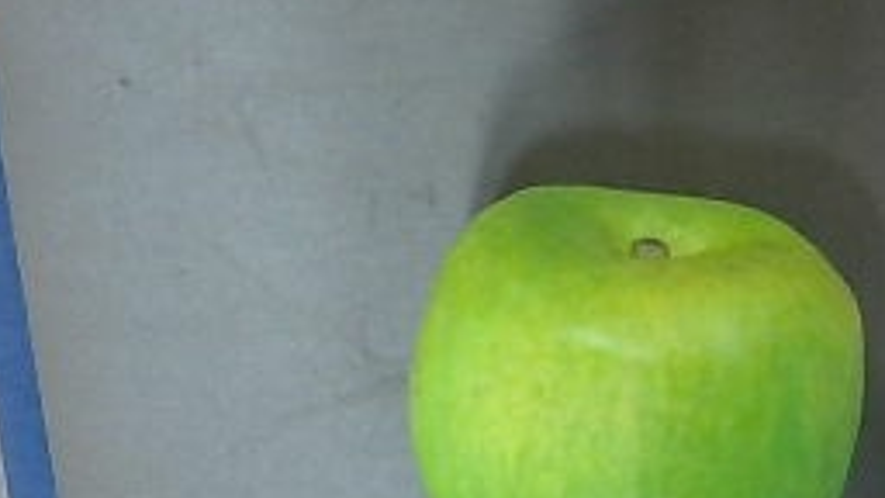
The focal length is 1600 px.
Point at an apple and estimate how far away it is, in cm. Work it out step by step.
Pixel: (634, 406)
Endpoints: (413, 388), (852, 446)
Apparent size = sqrt((852 - 413)^2 + (446 - 388)^2) = 443 px
Real size ≈ 7.4 cm
Depth = focal length * real size / apparent size = 1600 * 7.4 / 443 = 26.7 cm
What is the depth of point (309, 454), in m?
0.29
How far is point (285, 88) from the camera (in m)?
0.28
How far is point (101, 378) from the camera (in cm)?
29.1
